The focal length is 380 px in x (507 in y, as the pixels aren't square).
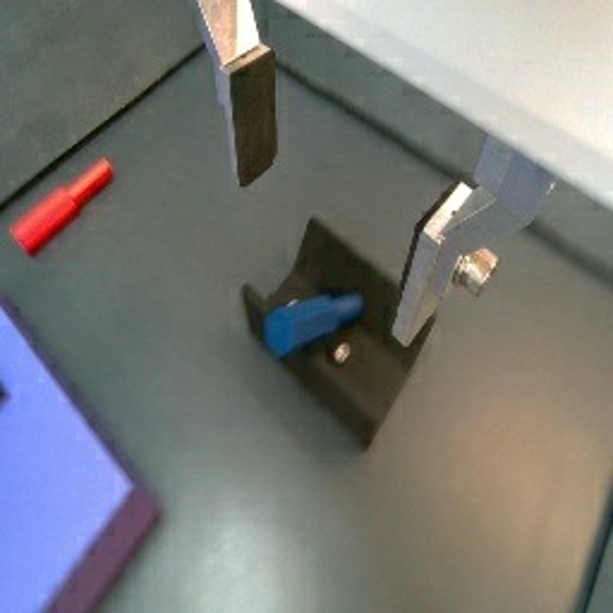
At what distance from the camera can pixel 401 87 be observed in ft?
1.306

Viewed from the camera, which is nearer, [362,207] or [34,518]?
[34,518]

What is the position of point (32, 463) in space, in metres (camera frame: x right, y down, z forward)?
(-0.160, 0.069, 0.222)

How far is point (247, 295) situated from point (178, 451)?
0.332 ft

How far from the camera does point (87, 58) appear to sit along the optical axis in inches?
16.14

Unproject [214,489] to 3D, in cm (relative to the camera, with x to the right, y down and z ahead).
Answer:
(-6.0, 9.7, 26.6)

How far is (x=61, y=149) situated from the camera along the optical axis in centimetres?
40.1

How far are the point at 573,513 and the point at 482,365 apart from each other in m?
0.094

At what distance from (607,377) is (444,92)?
0.322m

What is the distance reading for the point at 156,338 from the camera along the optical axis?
31.7cm

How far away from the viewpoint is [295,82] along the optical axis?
45.7 cm

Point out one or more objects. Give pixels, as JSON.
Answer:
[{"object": "fixture", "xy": [372, 396]}]

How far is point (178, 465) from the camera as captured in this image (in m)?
0.273

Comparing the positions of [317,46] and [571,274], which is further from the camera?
[317,46]

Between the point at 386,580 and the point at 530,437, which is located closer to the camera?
the point at 386,580

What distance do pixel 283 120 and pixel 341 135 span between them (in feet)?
0.222

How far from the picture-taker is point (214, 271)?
1.128 feet

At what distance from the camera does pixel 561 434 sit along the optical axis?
0.277 m
